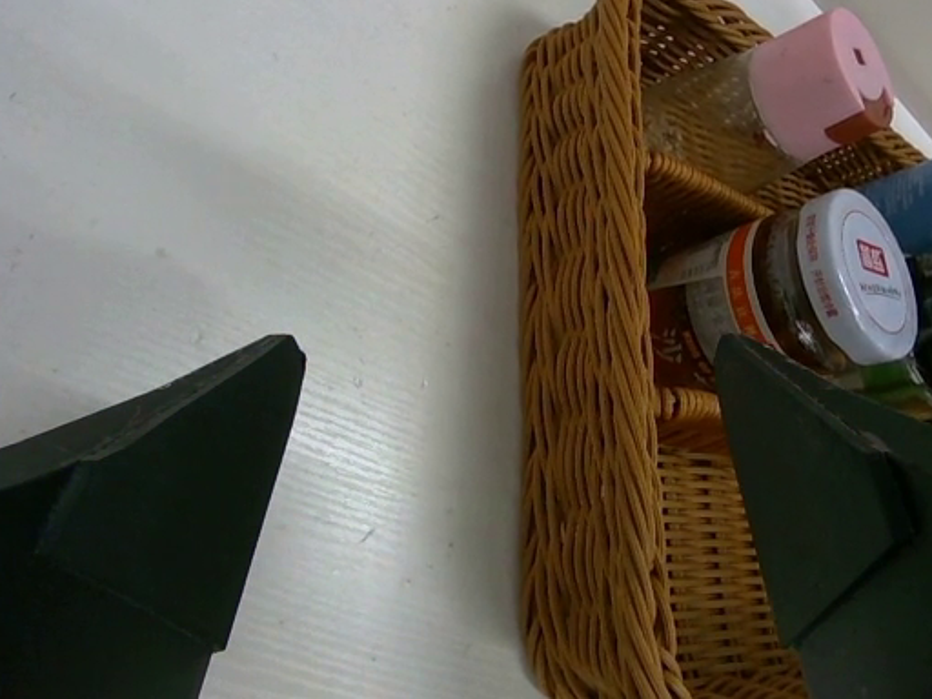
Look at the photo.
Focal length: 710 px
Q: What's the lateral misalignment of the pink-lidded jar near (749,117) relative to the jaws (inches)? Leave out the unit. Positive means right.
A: 3.4
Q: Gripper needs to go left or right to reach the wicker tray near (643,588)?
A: right
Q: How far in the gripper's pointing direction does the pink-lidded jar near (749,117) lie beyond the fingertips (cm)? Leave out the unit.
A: 12.8
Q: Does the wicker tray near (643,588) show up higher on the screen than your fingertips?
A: no
